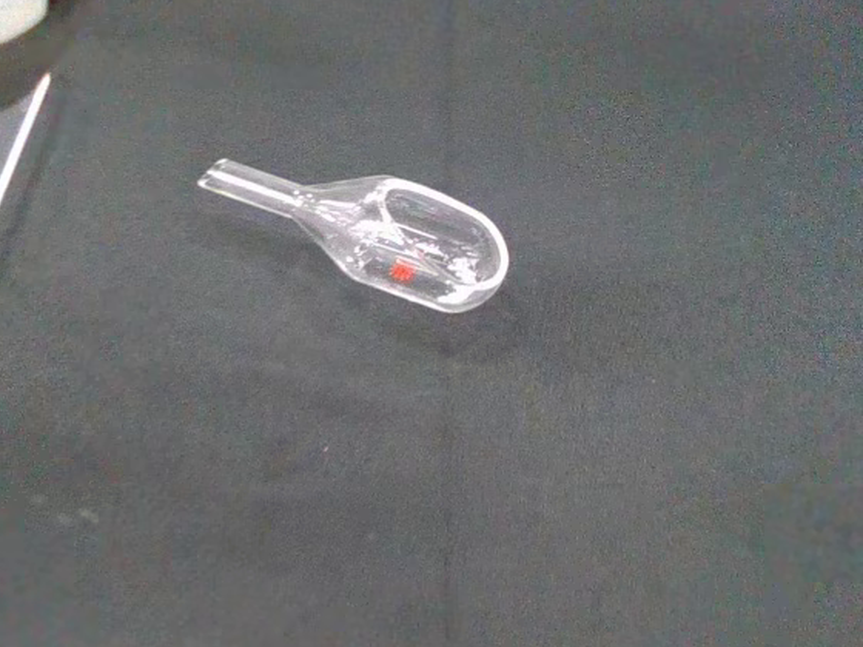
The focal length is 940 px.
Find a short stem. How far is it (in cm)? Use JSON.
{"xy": [253, 187], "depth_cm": 31.8}
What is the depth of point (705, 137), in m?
0.385
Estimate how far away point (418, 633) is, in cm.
24.9
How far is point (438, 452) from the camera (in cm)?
28.2
